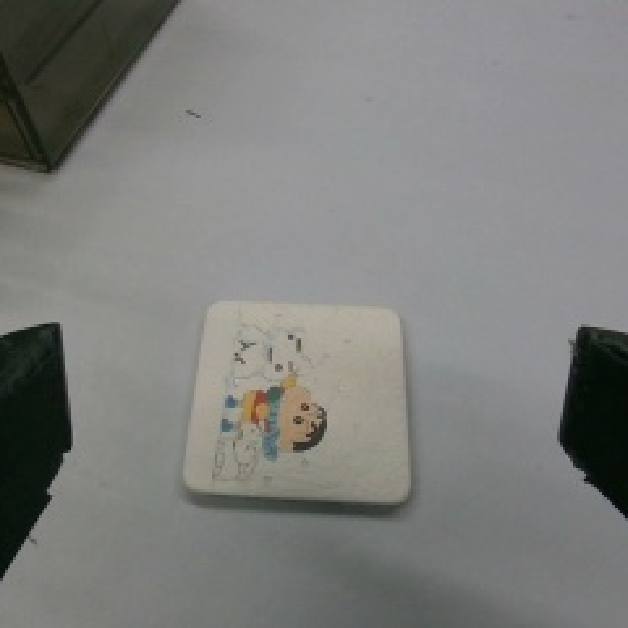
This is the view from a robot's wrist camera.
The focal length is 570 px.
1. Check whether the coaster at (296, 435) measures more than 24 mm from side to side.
Yes
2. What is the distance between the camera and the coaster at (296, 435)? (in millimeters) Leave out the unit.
148
